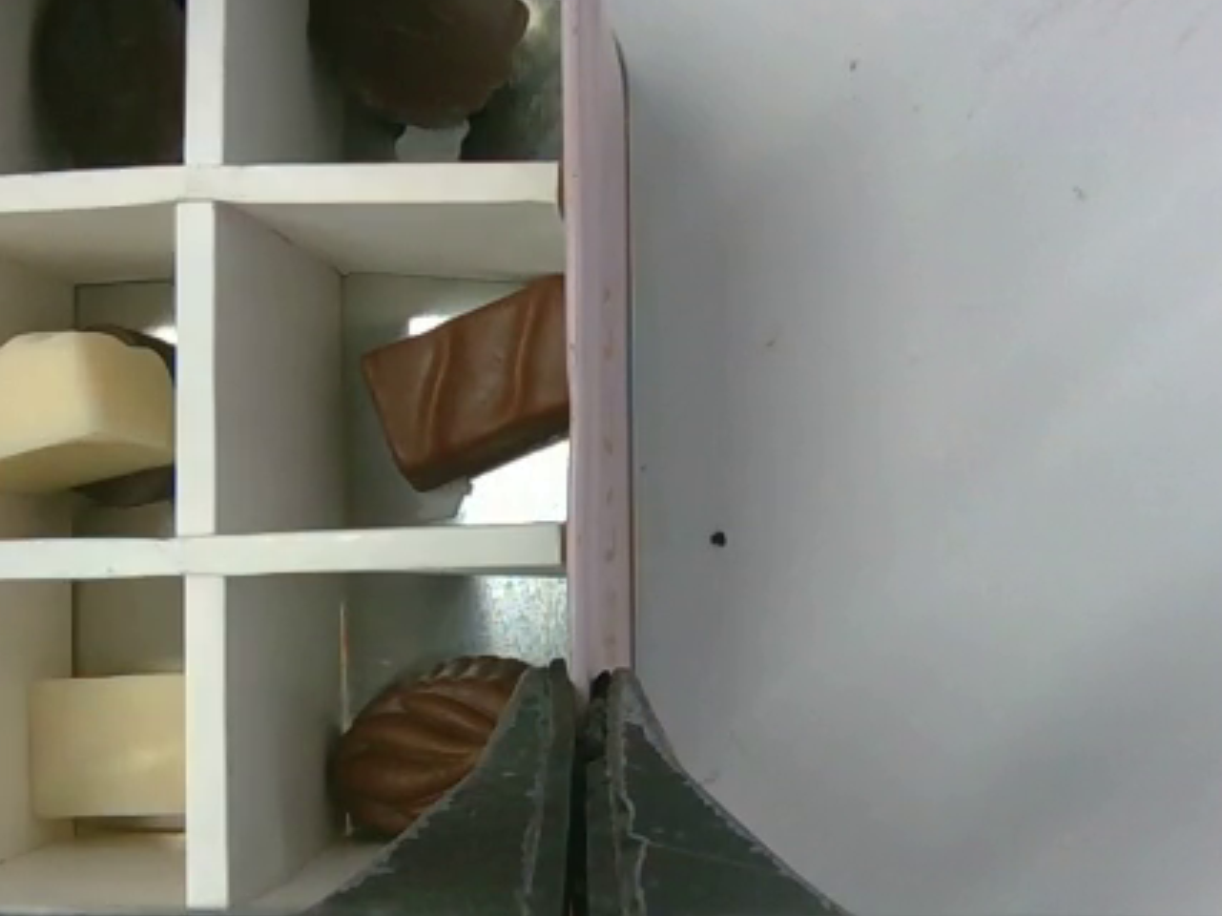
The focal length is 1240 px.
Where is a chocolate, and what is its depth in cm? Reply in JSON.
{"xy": [470, 379], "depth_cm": 16.9}
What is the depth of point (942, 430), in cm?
21.1
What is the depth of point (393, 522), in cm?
19.0
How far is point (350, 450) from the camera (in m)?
0.191
